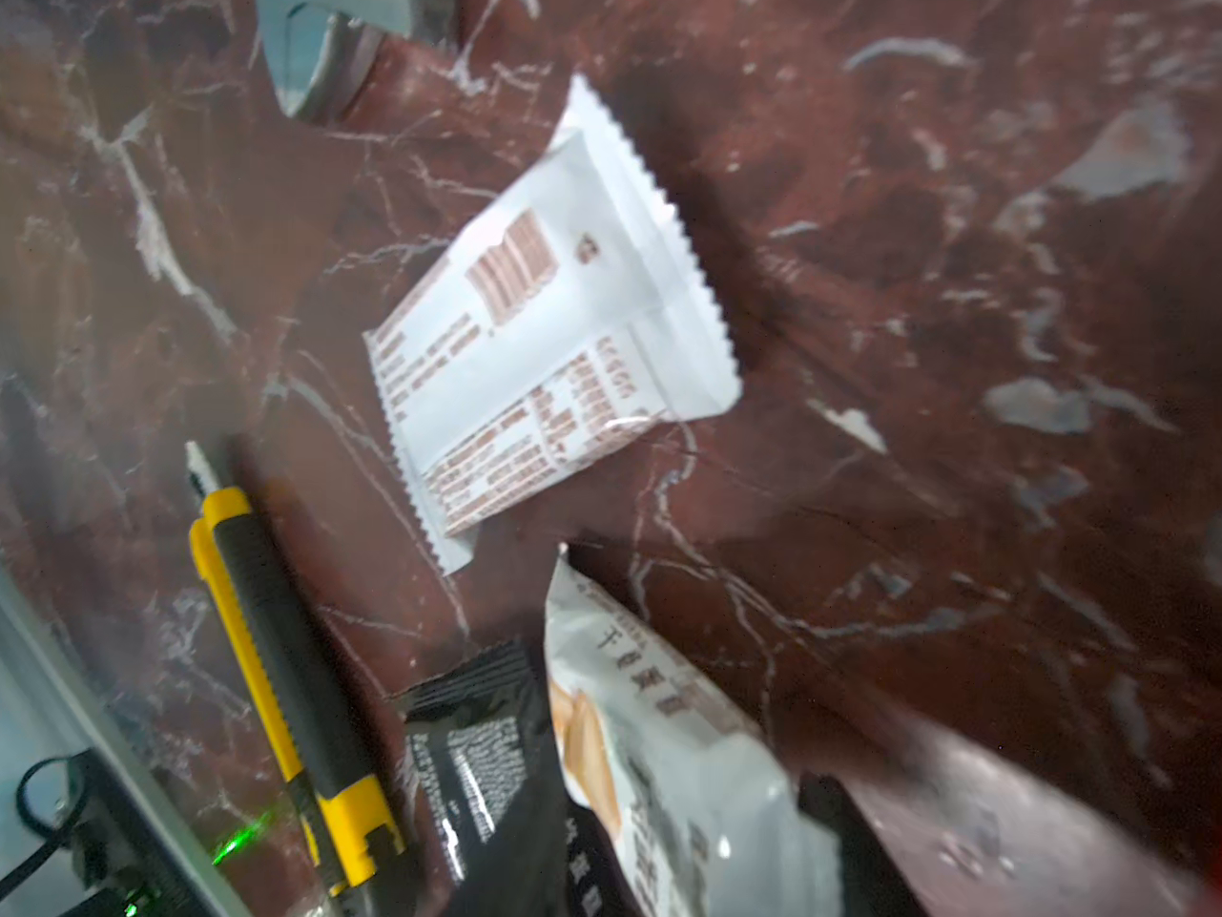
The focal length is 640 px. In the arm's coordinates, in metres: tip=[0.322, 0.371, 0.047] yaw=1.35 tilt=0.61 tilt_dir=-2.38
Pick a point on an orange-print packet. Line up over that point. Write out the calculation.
Orange-print packet: pixel (671, 802)
Spot straight below the gripper: (680, 809)
Offset right in the picture: about 0.003 m
Offset up in the picture: about 0.007 m
Picture right, in the arm's axes = (cos(yaw), sin(yaw)) = (cos(1.35), sin(1.35)) = (0.219, 0.976)
Picture up, in the arm's axes = (-sin(yaw), cos(yaw)) = (-0.976, 0.219)
Move = offset right * picture right + offset up * picture up = 0.003 * (0.219, 0.976) + 0.007 * (-0.976, 0.219) = (-0.006, 0.004) m
Goal = tip + move = (0.322, 0.371) + (-0.006, 0.004) = (0.316, 0.375) m
Length of the move = sqrt((-0.006)^2 + 0.004^2) = 0.007 m
Lined up already (within 0.02 m)? 0.007 < 0.02, so yes
